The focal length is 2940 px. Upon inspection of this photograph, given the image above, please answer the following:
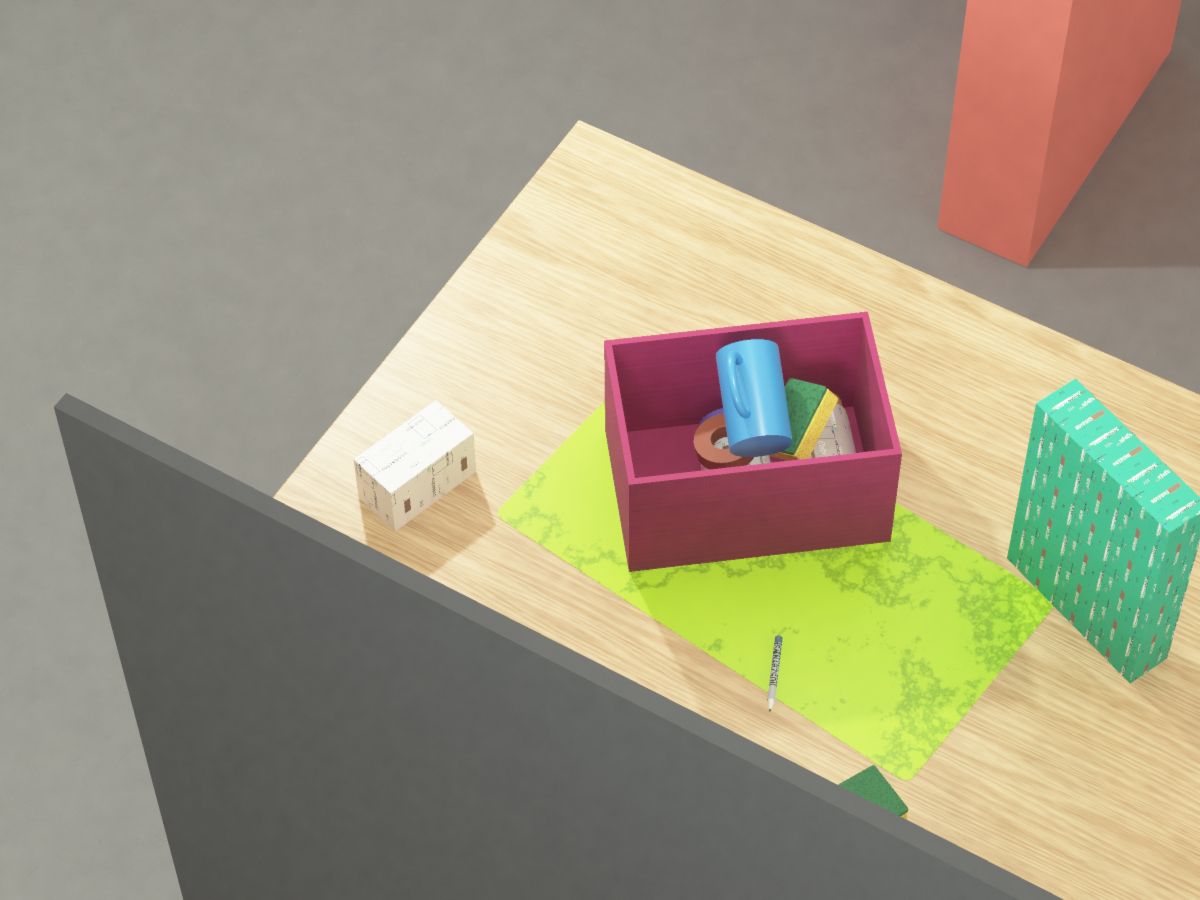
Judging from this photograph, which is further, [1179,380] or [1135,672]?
[1179,380]

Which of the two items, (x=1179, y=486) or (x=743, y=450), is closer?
(x=1179, y=486)

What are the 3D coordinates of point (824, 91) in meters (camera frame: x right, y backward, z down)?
(0.379, -4.968, -0.606)

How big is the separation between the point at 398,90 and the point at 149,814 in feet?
4.658

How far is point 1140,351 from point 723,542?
1.546 meters

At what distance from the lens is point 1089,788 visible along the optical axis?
3.145 metres

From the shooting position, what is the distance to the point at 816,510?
326.2cm

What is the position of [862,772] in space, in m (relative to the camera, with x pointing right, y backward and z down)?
(0.279, -3.124, 0.343)

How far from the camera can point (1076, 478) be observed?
309.0 cm

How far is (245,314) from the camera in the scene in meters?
4.693

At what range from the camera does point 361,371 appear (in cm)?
462.4

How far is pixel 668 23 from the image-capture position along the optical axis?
506.4 cm

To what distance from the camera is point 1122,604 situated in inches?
123.77

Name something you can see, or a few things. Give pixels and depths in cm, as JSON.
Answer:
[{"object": "sponge", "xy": [806, 416], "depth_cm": 326.7}, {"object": "pen", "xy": [774, 671], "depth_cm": 322.2}]

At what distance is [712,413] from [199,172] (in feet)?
5.787

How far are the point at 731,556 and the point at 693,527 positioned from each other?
0.080 metres

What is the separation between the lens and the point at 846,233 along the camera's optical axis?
4.783 meters

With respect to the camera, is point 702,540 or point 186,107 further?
point 186,107
